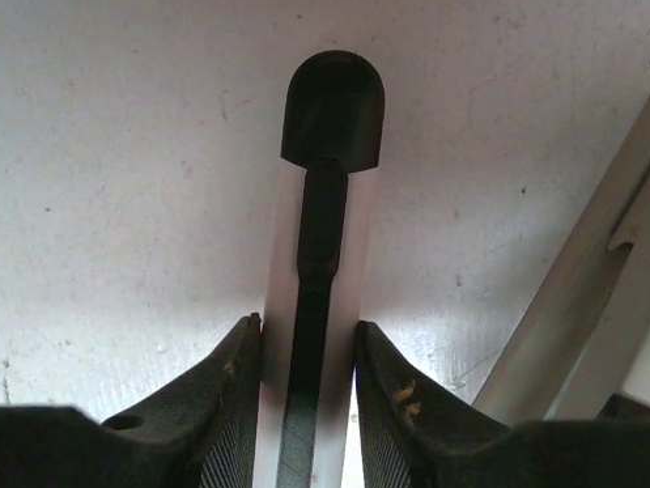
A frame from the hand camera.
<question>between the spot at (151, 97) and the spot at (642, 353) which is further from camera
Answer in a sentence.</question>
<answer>The spot at (151, 97) is further away.</answer>
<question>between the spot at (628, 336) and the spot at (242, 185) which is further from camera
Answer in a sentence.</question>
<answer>The spot at (242, 185) is further away.</answer>
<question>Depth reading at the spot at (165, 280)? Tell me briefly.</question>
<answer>Roughly 17.5 cm from the viewpoint.</answer>
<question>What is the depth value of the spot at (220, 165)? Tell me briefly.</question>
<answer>About 16.7 cm from the camera.</answer>
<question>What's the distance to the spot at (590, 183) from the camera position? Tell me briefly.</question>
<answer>Around 16.2 cm.</answer>
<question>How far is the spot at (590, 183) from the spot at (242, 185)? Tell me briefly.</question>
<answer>Around 10.9 cm.</answer>
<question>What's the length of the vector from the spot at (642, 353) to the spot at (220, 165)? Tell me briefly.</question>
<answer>roughly 12.9 cm</answer>
